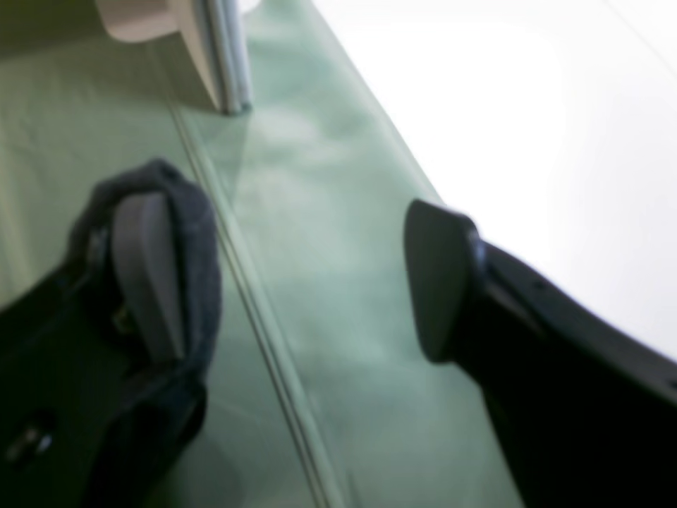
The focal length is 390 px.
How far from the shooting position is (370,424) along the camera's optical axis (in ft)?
0.792

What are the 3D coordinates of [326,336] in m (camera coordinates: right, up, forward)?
(-0.008, -0.055, 0.257)

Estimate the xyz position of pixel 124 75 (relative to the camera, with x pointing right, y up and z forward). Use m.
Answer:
(-0.184, 0.154, 0.315)

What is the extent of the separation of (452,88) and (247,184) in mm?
205

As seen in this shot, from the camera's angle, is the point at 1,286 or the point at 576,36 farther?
the point at 576,36

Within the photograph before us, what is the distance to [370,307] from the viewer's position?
0.268 m

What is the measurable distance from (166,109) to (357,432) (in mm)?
285

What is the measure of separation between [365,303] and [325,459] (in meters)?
0.101

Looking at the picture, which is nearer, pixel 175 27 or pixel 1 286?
pixel 1 286

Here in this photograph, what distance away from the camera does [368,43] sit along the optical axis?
0.363 m

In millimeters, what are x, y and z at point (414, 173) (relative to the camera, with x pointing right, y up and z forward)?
(59, 64, 313)

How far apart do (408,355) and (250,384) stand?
104 mm

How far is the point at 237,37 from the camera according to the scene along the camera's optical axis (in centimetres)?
26.4

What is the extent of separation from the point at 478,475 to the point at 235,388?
15.6 cm

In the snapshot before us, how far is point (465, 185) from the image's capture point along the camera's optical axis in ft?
1.036

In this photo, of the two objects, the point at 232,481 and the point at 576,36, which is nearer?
the point at 232,481

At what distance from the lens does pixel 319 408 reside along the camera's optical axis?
24.0 cm

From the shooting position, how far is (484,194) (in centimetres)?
31.5

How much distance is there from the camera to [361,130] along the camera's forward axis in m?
0.324

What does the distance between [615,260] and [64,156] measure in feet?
1.403

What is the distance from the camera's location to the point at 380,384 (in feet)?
0.824
